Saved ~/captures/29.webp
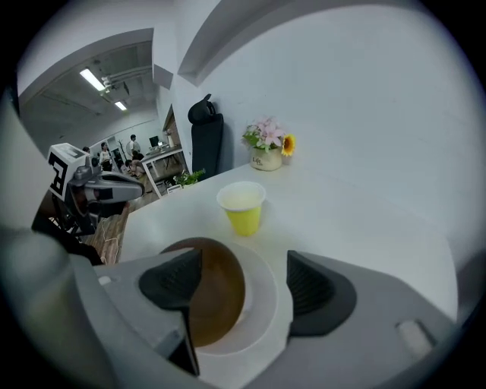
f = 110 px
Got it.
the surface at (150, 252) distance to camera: 17.0 centimetres.
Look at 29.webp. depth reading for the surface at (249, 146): 43.6 centimetres.
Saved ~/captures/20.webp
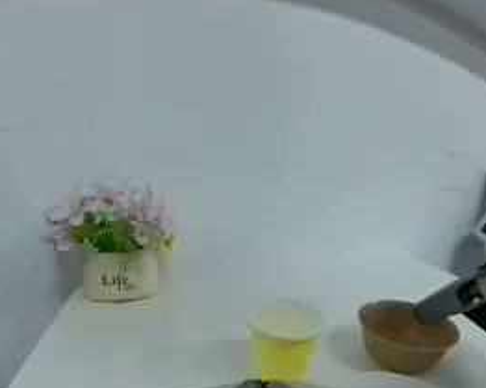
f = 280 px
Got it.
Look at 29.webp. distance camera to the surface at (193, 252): 7.9 centimetres.
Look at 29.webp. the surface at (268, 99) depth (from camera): 38.3 centimetres.
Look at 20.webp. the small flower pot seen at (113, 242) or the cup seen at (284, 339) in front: The cup.
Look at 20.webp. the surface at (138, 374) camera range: 24.1 centimetres.
